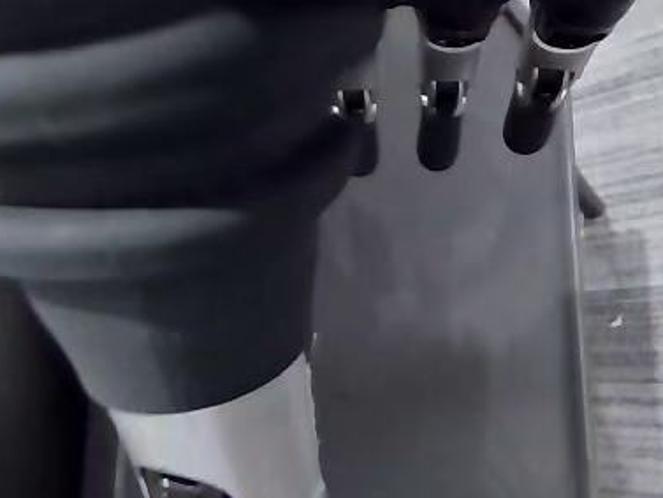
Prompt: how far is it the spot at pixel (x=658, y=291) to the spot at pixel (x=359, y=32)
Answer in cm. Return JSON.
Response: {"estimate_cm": 62.0}

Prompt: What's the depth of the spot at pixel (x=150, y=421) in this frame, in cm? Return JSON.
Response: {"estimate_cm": 6.5}

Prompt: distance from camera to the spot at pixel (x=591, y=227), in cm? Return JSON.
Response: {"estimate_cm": 62.2}

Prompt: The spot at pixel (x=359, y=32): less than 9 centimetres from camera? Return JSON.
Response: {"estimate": true}

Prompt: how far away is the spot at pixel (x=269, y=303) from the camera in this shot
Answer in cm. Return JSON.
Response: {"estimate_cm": 6.2}

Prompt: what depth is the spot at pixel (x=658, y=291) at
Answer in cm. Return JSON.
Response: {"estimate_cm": 56.3}

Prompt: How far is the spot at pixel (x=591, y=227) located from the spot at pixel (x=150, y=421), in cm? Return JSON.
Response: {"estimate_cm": 65.0}

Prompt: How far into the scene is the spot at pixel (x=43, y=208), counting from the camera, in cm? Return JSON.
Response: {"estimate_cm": 5.5}

